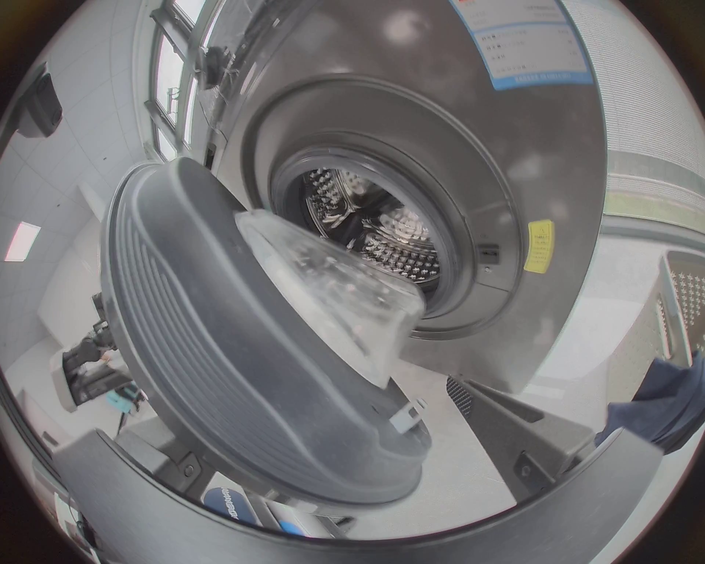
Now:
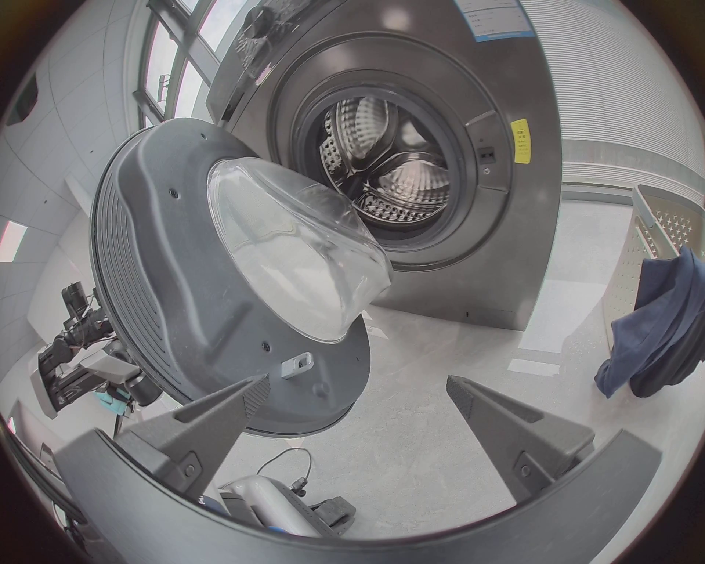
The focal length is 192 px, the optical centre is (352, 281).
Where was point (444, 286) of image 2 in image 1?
[437, 350]
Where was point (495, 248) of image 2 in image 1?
[490, 336]
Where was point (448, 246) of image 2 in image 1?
[439, 324]
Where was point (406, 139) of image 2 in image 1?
hidden
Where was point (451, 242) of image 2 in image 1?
[442, 321]
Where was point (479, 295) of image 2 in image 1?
[473, 364]
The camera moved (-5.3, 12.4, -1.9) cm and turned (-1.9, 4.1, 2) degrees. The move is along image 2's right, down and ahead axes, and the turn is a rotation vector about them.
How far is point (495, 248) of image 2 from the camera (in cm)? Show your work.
Match in image 1: (490, 336)
Lens distortion: too large to triangulate
Depth by eye ≈ 28.2 cm
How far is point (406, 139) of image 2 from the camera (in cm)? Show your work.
Match in image 1: hidden, so can't triangulate
Depth by eye ≈ 44.0 cm
